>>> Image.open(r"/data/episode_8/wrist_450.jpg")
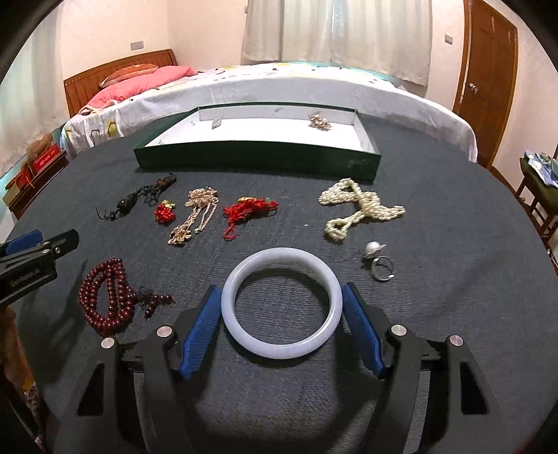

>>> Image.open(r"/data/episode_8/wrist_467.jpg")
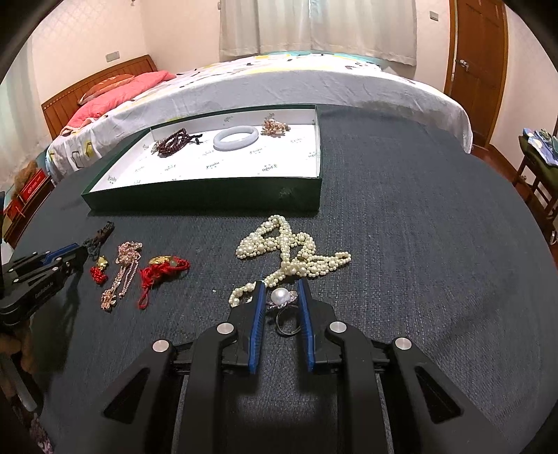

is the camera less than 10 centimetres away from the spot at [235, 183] No.
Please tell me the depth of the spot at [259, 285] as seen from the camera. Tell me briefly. Roughly 11.6 centimetres from the viewpoint.
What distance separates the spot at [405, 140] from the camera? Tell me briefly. Its depth is about 29.0 centimetres.
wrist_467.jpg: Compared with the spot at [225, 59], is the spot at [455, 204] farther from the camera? No.
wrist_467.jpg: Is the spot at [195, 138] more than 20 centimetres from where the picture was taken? Yes.
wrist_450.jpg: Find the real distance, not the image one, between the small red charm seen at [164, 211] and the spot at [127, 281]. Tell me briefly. 7.3 centimetres or so.
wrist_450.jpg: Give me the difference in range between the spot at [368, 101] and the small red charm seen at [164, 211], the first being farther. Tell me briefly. Something like 27.8 centimetres.
